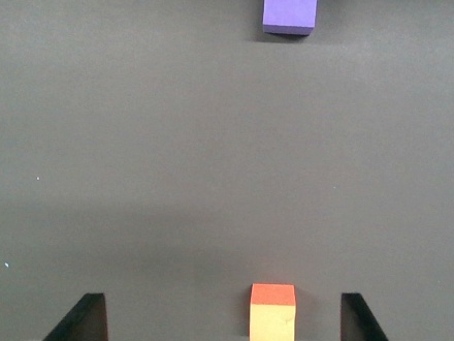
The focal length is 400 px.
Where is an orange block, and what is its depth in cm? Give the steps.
Pixel: (272, 301)
Edge pixels: (250, 315), (294, 316)
Span in the image = √((294 - 250)² + (316 - 315)²) = 44 px
True span ≈ 5.9 cm
Distance = focal length × true span / span in the image = 400 × 5.9 / 44 = 53.6 cm
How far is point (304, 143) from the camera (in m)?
0.549
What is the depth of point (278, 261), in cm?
58.0
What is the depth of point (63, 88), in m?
0.560
